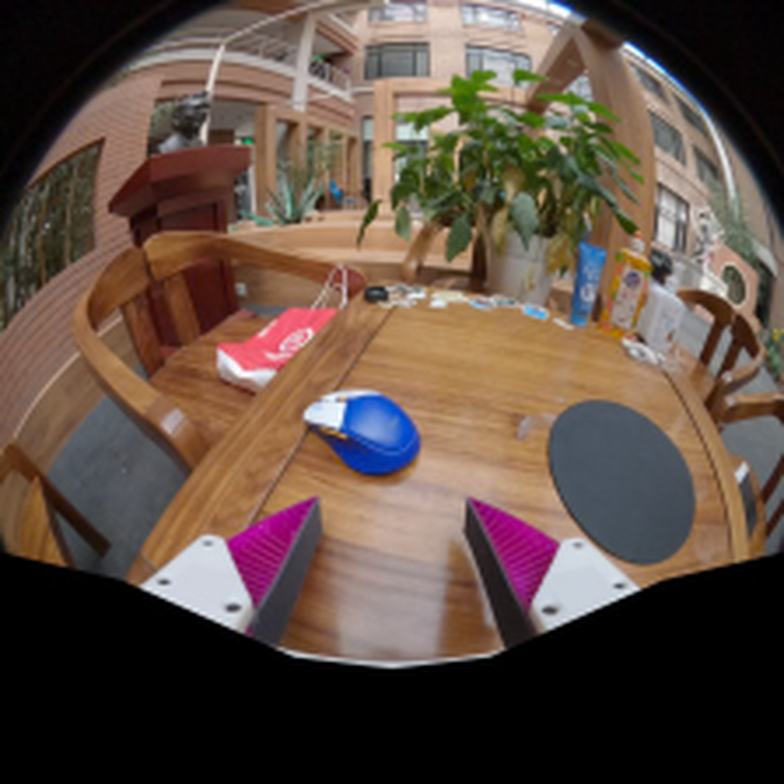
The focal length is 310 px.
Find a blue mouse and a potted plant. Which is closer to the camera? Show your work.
Blue mouse: at (369, 432), depth: about 23.5 cm
Potted plant: at (498, 180), depth: about 70.7 cm
Compare the depths: 23.5 < 70.7
Closer to the camera: blue mouse
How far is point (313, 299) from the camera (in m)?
1.83
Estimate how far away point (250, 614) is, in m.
0.06
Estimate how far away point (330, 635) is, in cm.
13.7
